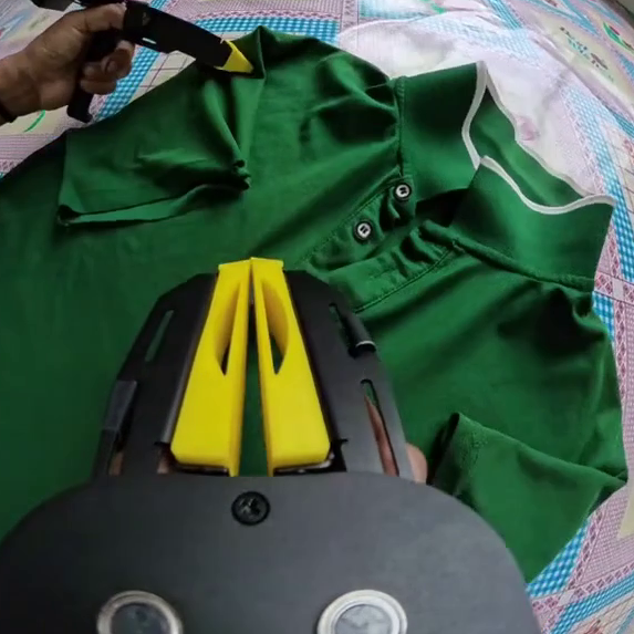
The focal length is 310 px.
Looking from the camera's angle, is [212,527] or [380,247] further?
[380,247]

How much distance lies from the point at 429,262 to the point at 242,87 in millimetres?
242

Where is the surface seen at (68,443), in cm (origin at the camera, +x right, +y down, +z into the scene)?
(-20.2, 11.6, 19.8)

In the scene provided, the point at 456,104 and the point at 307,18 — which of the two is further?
the point at 307,18

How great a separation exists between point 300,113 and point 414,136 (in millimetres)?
110

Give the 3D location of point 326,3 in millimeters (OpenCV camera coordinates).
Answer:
(38, -447, 305)

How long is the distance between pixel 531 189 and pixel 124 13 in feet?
1.31

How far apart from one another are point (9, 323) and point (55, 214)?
124 millimetres

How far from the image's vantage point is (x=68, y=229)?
8.86 inches

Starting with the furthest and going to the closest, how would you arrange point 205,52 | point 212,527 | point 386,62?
point 386,62 → point 205,52 → point 212,527

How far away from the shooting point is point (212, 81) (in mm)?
240

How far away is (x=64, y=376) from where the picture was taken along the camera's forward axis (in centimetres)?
20.6

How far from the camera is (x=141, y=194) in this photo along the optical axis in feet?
0.77

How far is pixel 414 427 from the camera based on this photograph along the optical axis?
21.4 centimetres

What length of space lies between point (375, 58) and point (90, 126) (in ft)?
1.13

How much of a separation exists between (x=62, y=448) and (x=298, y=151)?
1.098ft

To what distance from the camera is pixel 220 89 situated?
0.24 m

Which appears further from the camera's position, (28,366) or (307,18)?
(307,18)

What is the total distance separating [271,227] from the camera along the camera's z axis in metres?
0.23

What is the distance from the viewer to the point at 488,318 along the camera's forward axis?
223 millimetres

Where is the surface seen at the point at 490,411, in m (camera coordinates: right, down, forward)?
(0.133, 0.073, 0.216)

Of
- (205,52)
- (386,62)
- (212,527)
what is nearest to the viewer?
(212,527)

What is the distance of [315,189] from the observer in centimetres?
23.5
